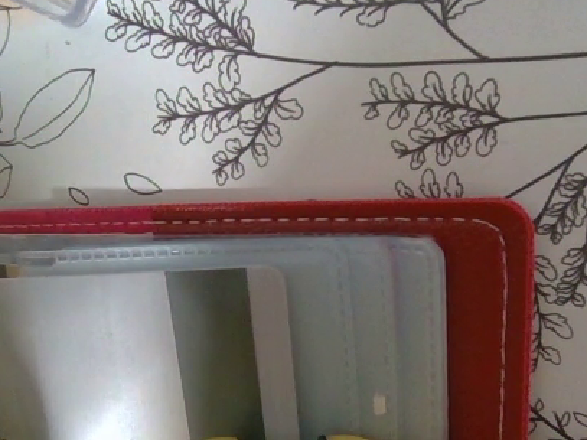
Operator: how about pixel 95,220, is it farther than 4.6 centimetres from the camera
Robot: yes
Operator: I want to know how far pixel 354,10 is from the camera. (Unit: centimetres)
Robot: around 8.1 centimetres
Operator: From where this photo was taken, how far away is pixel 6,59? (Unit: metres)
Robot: around 0.098 metres
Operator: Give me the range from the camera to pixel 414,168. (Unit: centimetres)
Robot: around 8.3 centimetres
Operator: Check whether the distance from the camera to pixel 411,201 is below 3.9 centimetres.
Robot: no
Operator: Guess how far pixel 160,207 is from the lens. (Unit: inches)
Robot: around 3.7 inches
